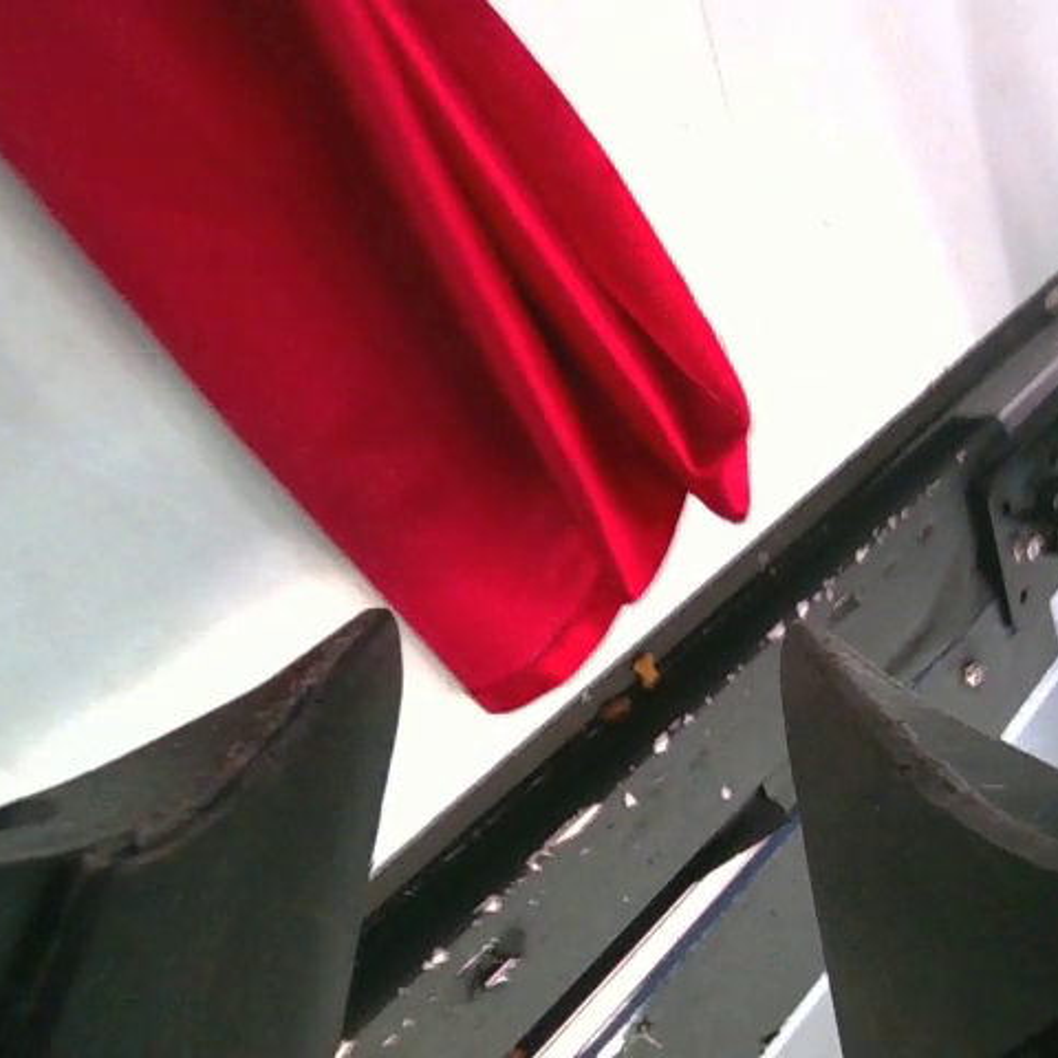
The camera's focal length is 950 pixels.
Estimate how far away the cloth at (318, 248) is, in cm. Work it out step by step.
Actual size ≈ 8.6 cm
Edges: (182, 367), (533, 62)
Size in the image = √((533 − 182)² + (367 − 62)²) = 465 px
Distance from the camera = focal length × actual size ÷ size in the image = 950 × 8.6 ÷ 465 = 17.6 cm
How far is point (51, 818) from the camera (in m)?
0.07
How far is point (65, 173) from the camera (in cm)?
15.5
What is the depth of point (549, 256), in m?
0.17
